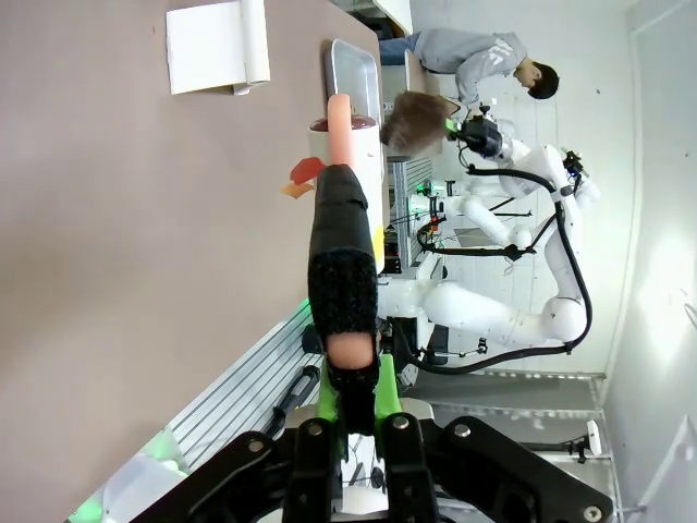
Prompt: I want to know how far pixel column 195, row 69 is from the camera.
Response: Pixel column 195, row 69 sits about 0.362 m away.

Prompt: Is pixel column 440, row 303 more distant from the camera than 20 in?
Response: yes

